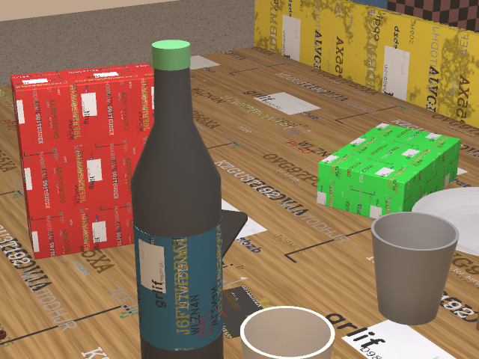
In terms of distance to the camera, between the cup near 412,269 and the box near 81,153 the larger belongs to the box.
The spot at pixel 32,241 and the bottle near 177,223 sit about 33.7 cm from each other.
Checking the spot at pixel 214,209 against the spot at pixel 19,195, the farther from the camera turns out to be the spot at pixel 19,195.
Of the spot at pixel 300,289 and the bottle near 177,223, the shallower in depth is the bottle near 177,223.
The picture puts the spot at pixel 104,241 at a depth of 96.0 cm.
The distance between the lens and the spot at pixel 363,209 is 104.0 cm.
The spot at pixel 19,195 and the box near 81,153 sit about 23.7 cm from each other.
